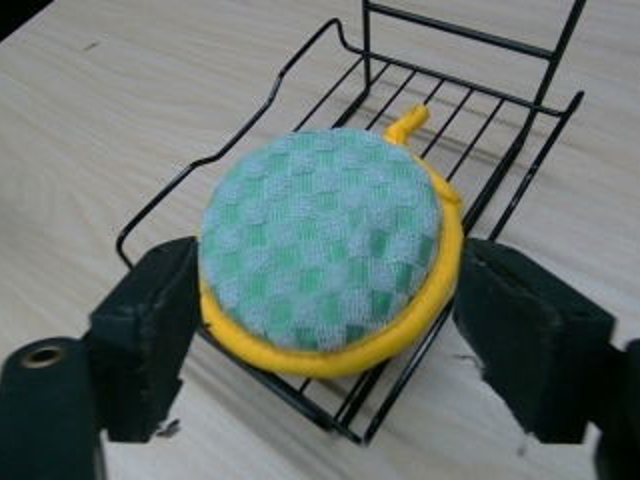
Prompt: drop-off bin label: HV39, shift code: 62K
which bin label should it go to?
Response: HV39

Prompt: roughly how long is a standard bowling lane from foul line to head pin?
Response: It's about 18.3 m, or 60 ft.

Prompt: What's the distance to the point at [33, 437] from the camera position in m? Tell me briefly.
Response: It's about 0.048 meters away.

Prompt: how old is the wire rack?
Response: Can't tell its age from a photo.

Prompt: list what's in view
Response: round checked pad, wire rack, gripper fingers, wood-look surface

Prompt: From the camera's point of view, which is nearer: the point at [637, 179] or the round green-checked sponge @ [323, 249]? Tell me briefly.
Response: The nearer one is the round green-checked sponge @ [323, 249].

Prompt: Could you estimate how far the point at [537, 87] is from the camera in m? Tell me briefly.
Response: It's about 0.286 meters away.

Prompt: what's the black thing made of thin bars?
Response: a wire rack

